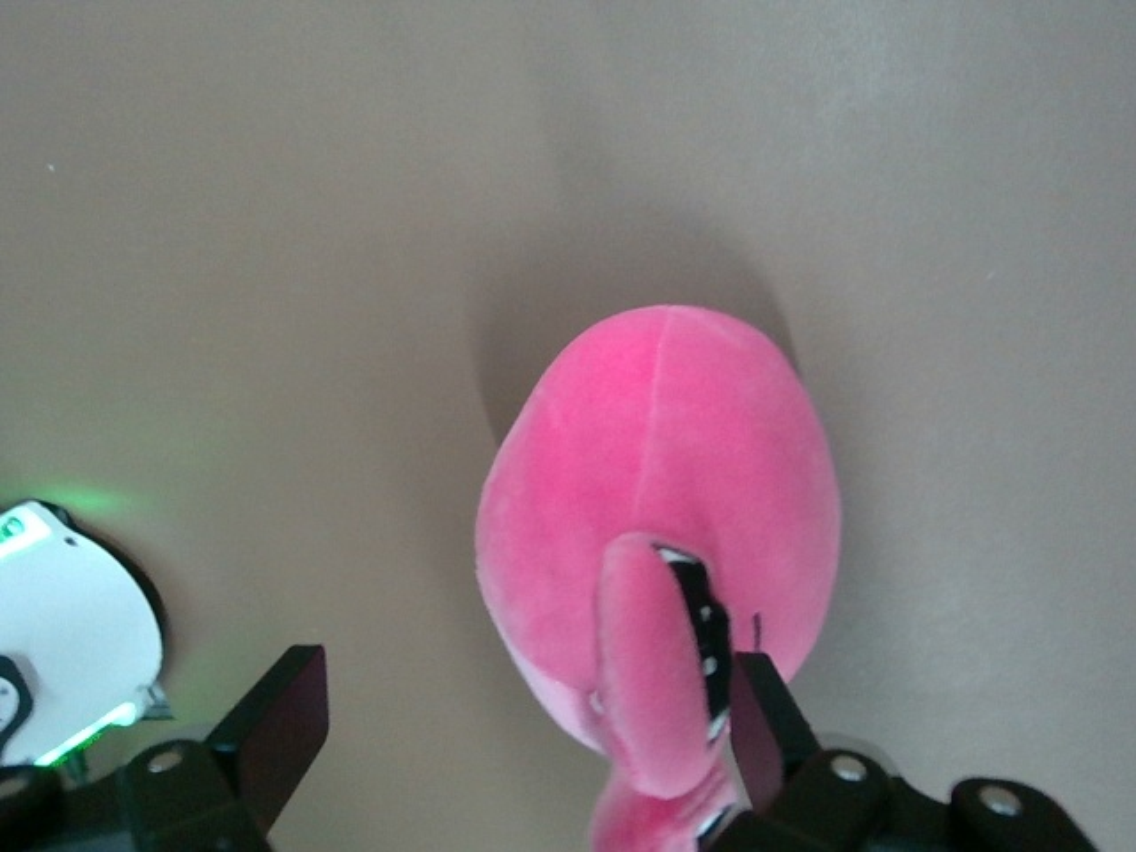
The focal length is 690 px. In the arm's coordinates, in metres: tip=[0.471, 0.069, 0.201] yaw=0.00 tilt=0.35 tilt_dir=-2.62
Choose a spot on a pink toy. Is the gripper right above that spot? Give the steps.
Pink toy: pixel (661, 501)
Spot straight below the gripper: (593, 588)
Gap right in the picture: about 0.019 m
Gap up in the picture: about 0.026 m
Picture right, in the arm's axes = (cos(yaw), sin(yaw)) = (cos(0.00), sin(0.00)) = (1.000, 0.000)
Picture up, in the arm's axes = (-sin(yaw), cos(yaw)) = (0.000, 1.000)
Move = gap right * picture right + gap up * picture up = 0.019 * (1.000, 0.000) + 0.026 * (0.000, 1.000) = (0.019, 0.026) m
New position = tip + move = (0.471, 0.069) + (0.019, 0.026) = (0.490, 0.095) m
Distance to move = sqrt(0.019^2 + 0.026^2) = 0.032 m
Lined up (within 0.02 m)? 0.032 >= 0.02, so no
